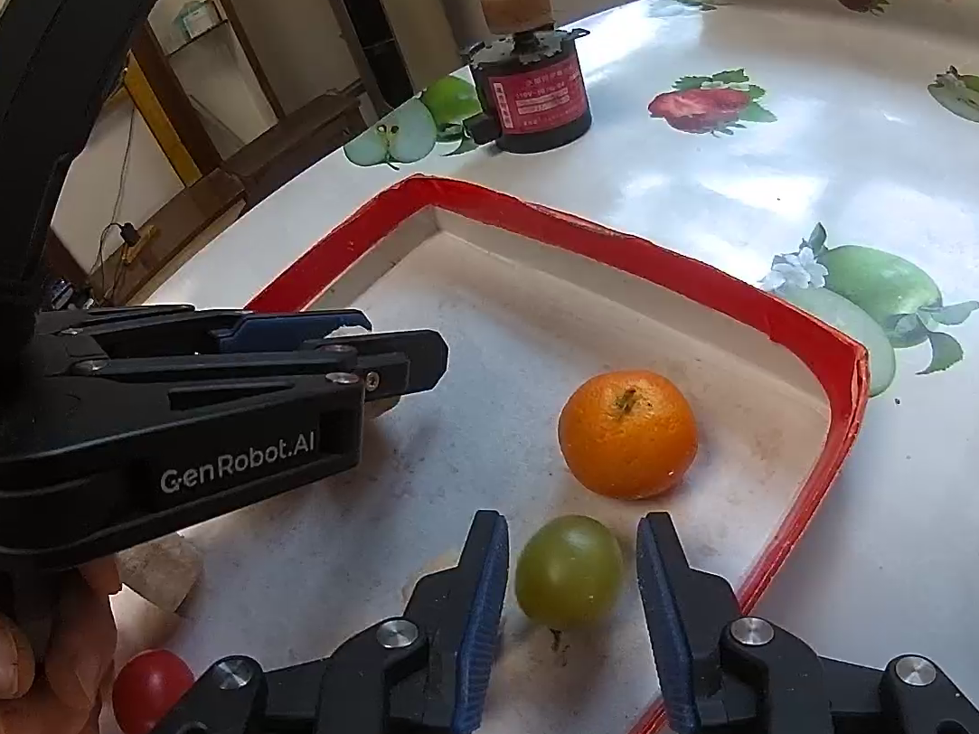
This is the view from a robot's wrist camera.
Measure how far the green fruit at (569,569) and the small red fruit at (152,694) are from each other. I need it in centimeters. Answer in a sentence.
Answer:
In the real scene, the green fruit at (569,569) and the small red fruit at (152,694) are separated by 13.2 cm, point to point.
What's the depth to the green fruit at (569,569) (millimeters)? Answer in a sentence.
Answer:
In this image, the depth of the green fruit at (569,569) is roughly 114 mm.
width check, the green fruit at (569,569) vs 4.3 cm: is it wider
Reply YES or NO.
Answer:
NO
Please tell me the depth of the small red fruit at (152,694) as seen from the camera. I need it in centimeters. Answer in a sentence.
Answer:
From the viewpoint of this photo, the small red fruit at (152,694) is 10.9 cm away.
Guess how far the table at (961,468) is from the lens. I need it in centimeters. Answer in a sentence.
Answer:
Seen from the camera, the table at (961,468) lies at a depth of 13.3 cm.
